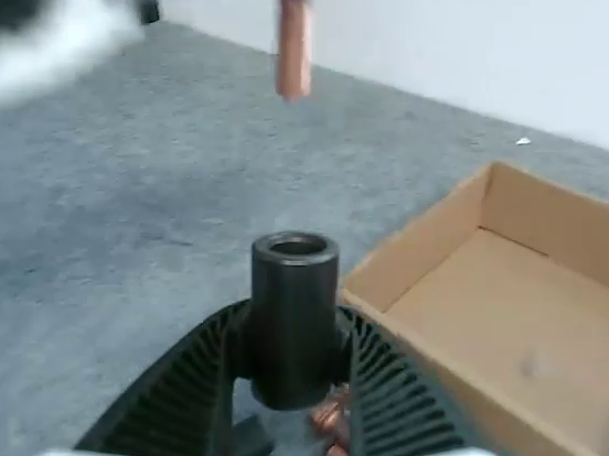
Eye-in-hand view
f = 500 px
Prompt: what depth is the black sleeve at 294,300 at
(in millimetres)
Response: 109 mm

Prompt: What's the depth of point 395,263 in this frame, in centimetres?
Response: 26.6 cm

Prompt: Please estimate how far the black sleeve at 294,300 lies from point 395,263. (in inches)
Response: 6.5 in

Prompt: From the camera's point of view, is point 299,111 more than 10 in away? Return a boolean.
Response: true

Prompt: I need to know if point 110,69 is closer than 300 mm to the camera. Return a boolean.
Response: false

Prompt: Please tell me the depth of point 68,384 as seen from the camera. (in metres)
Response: 0.253 m

